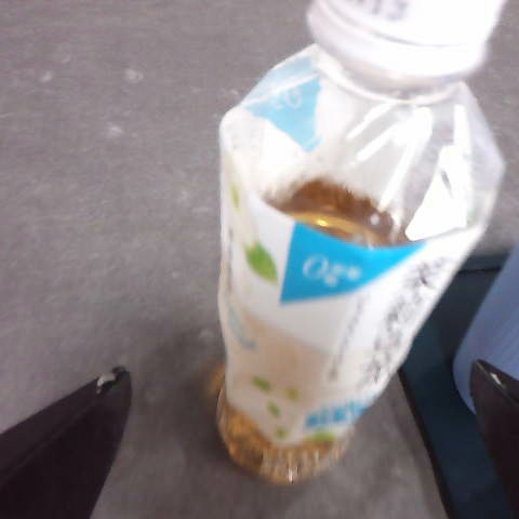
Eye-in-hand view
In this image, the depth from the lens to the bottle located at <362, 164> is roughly 10.7 cm.
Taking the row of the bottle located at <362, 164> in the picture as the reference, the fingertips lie below it.
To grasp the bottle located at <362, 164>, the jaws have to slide right.
